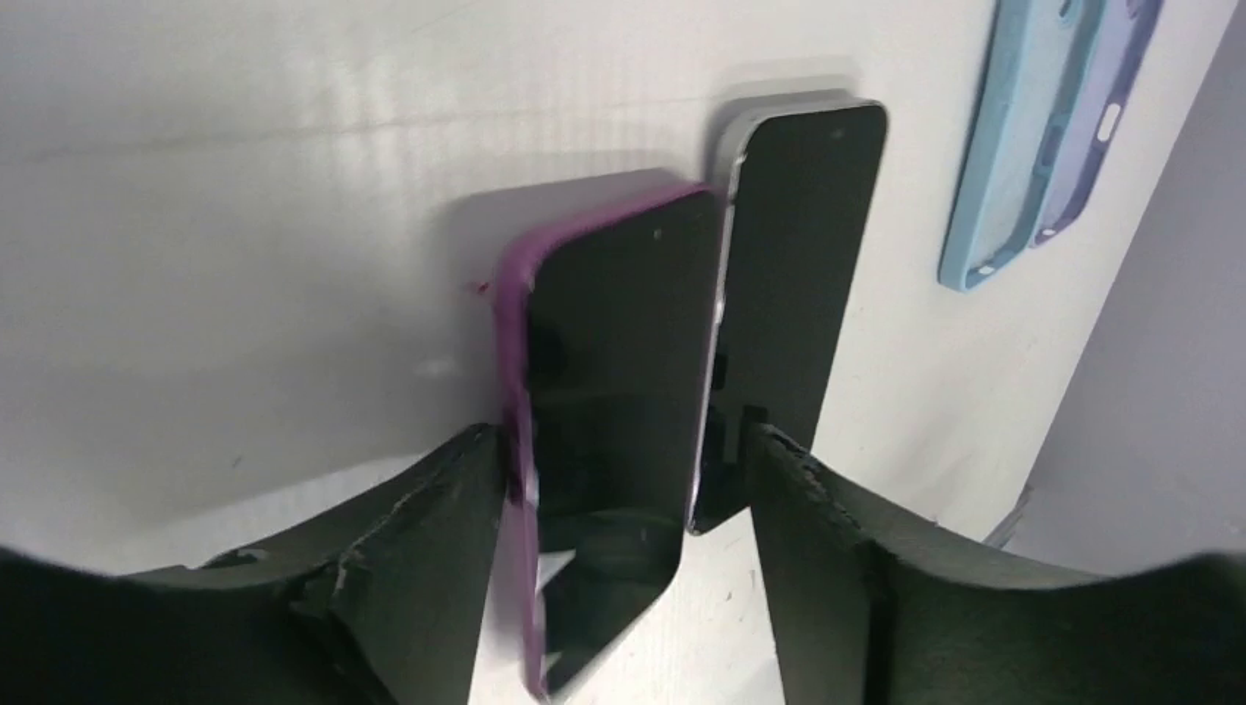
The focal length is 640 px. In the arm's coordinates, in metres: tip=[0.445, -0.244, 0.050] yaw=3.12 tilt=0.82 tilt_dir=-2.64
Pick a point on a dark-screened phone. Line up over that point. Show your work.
Dark-screened phone: at (617, 382)
Spot straight below the gripper: (597, 419)
Error right in the image ~ 0.006 m
Error up in the image ~ 0.008 m
Image right, in the arm's axes = (cos(yaw), sin(yaw)) = (cos(3.12), sin(3.12)) = (-1.000, 0.022)
Image up, in the arm's axes = (-sin(yaw), cos(yaw)) = (-0.022, -1.000)
Move = error right * image right + error up * image up = 0.006 * (-1.000, 0.022) + 0.008 * (-0.022, -1.000) = (-0.006, -0.008) m
Goal = tip + move = (0.445, -0.244) + (-0.006, -0.008) = (0.439, -0.252) m
Distance to move = sqrt((-0.006)**2 + (-0.008)**2) = 0.010 m
Lined up before the move (within 0.02 m)? 0.010 < 0.02, so yes
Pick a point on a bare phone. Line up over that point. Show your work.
Bare phone: at (795, 250)
Spot straight below the gripper: (597, 419)
Error right in the image ~ 0.081 m
Error up in the image ~ 0.024 m
Image right, in the arm's axes = (cos(yaw), sin(yaw)) = (cos(3.12), sin(3.12)) = (-1.000, 0.022)
Image up, in the arm's axes = (-sin(yaw), cos(yaw)) = (-0.022, -1.000)
Move = error right * image right + error up * image up = 0.081 * (-1.000, 0.022) + 0.024 * (-0.022, -1.000) = (-0.082, -0.022) m
Goal = tip + move = (0.445, -0.244) + (-0.082, -0.022) = (0.363, -0.266) m
Distance to move = sqrt((-0.082)**2 + (-0.022)**2) = 0.085 m
Lined up before the move (within 0.02 m)? 0.085 >= 0.02, so no
